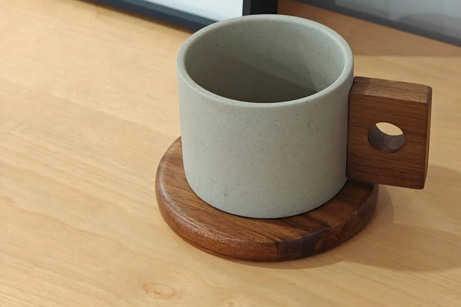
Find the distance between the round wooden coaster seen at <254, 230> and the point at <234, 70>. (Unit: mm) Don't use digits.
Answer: eighty-nine millimetres
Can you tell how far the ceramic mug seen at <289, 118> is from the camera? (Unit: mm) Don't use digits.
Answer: five hundred millimetres
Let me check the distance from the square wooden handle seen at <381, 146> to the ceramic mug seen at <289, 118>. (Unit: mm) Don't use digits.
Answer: fifty-nine millimetres
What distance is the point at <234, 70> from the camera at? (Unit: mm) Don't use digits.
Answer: five hundred sixty-seven millimetres
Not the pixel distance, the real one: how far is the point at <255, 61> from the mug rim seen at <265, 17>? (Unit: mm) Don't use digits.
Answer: twenty-five millimetres
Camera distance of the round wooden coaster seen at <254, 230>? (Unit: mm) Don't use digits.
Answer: five hundred twenty-seven millimetres
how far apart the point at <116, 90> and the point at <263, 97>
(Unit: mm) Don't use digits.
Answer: one hundred eighteen millimetres
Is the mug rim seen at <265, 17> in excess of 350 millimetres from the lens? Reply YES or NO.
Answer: YES
